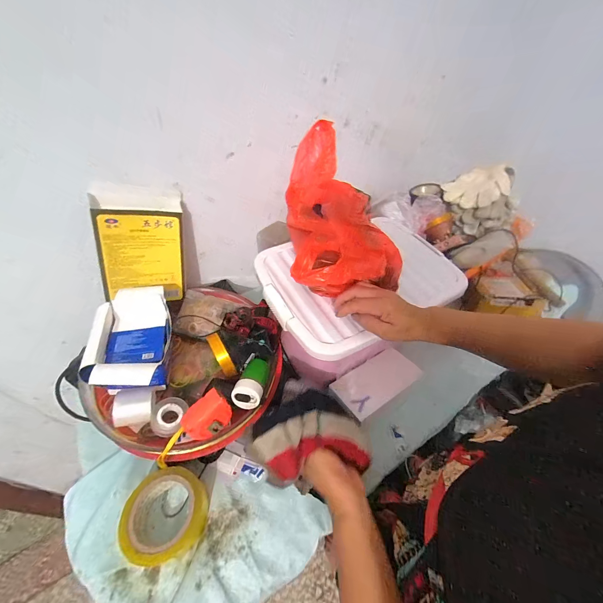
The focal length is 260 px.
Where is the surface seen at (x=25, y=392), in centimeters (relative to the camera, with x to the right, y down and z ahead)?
(-58.8, 19.4, 56.3)

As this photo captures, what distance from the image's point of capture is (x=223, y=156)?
20.85 inches

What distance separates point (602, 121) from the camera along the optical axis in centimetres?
49.4

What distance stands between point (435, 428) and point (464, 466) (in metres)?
0.290

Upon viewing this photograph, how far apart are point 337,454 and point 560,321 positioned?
33.9 cm

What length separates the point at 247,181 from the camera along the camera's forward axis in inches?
23.20

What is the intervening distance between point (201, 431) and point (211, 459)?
0.359ft

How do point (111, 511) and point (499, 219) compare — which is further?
point (499, 219)

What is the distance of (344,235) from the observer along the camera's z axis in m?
0.374

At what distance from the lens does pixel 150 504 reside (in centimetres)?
41.3

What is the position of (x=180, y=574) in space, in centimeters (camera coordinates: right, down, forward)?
(-17.0, 38.3, 37.1)

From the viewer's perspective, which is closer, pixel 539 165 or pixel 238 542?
pixel 238 542

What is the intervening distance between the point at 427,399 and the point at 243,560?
0.407 meters

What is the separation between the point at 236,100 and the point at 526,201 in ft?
2.661

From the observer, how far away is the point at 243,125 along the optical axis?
505mm

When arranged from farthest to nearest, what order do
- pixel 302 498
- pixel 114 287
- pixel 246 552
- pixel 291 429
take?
pixel 114 287
pixel 302 498
pixel 246 552
pixel 291 429

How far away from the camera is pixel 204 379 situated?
50.2 centimetres

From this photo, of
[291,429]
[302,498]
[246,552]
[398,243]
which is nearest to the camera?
[291,429]

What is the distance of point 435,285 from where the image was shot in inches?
20.29

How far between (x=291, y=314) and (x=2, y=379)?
0.598m

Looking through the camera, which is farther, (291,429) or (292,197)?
(292,197)

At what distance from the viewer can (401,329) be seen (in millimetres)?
370

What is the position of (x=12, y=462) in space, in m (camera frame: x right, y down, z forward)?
(-0.724, 0.403, 0.663)
